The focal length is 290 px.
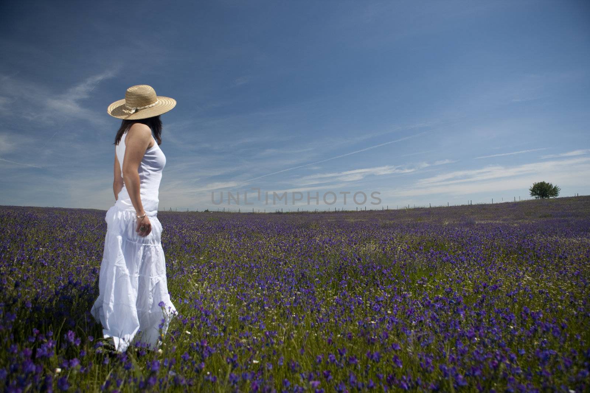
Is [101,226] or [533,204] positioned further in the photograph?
[533,204]

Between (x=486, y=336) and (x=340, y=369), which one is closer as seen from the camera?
(x=340, y=369)

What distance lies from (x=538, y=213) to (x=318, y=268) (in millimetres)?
20028

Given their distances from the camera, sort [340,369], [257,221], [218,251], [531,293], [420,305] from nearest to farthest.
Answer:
[340,369], [420,305], [531,293], [218,251], [257,221]

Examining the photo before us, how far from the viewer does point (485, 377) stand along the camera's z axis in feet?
5.24

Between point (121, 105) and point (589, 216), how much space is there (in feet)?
67.9

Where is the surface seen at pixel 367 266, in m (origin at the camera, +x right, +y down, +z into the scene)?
(1.08, 1.04, 4.36)

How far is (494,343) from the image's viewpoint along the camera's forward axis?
6.84ft

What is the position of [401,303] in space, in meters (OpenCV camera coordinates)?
(1.06, 1.07, 2.95)

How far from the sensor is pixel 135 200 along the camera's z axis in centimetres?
213

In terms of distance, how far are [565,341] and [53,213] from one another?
15837 millimetres

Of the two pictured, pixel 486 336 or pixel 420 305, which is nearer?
pixel 486 336

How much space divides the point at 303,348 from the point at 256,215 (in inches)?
907

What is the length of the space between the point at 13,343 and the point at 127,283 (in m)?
0.70

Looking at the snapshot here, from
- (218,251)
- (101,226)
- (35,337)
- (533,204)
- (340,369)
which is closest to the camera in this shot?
(340,369)

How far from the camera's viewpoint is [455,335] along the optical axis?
2.16 metres

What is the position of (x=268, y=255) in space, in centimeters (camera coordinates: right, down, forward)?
(-47, 105, 520)

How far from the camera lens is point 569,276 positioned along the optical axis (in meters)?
3.96

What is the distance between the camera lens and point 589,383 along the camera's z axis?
1.56 metres

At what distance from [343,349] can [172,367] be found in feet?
3.37

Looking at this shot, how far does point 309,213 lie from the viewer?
1199 inches

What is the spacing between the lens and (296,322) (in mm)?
2391

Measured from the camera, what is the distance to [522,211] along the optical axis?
1964 cm
